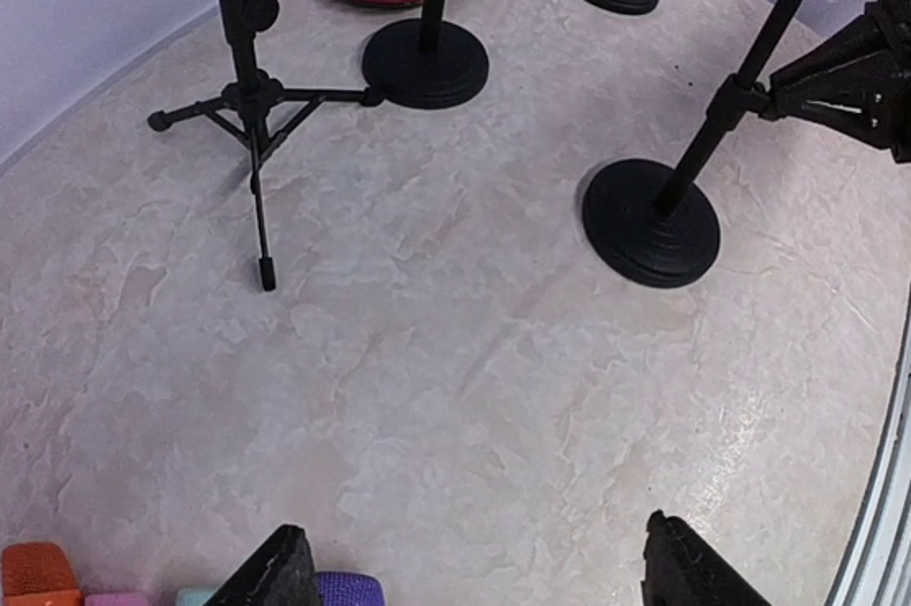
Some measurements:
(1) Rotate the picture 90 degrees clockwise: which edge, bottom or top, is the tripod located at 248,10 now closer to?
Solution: top
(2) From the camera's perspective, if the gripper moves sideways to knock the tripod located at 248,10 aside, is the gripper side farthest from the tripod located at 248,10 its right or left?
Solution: right
